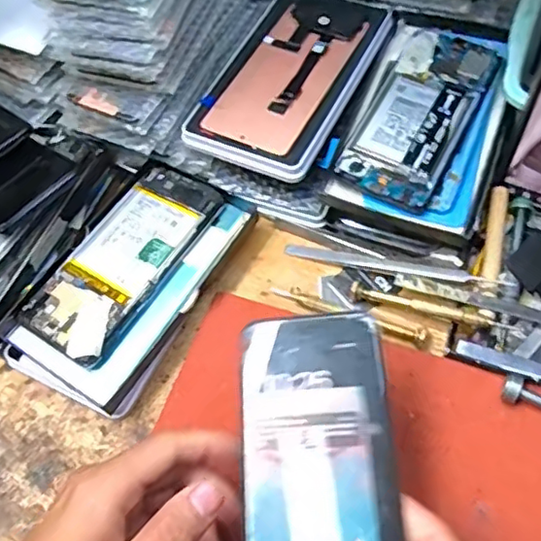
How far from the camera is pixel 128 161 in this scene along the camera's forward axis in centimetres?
48.7

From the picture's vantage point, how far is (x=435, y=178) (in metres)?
0.419

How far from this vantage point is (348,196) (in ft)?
1.428

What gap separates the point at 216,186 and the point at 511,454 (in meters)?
0.272

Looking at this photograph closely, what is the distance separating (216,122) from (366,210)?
128mm

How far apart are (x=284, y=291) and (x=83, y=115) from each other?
0.210 m

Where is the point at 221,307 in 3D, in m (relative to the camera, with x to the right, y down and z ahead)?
(-0.035, 0.026, 0.430)

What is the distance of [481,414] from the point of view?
0.385 metres

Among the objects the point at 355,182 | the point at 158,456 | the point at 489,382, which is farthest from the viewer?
the point at 355,182

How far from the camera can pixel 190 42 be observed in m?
0.440

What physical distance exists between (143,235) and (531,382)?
0.901ft

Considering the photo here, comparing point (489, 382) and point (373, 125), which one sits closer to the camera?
point (489, 382)

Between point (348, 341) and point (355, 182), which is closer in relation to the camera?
point (348, 341)

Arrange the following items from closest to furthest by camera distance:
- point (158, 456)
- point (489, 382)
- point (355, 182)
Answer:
point (158, 456) < point (489, 382) < point (355, 182)

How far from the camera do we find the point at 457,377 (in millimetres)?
395

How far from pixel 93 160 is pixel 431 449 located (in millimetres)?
323

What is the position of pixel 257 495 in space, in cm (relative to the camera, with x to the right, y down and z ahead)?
(-0.7, 11.2, 31.0)

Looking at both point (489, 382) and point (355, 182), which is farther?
point (355, 182)

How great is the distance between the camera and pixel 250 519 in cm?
30.9

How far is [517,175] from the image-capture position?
44.1 cm

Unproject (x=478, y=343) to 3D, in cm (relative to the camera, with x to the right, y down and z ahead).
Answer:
(13.6, 4.7, 41.0)

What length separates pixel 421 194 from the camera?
1.364 feet

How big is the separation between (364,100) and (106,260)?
231mm
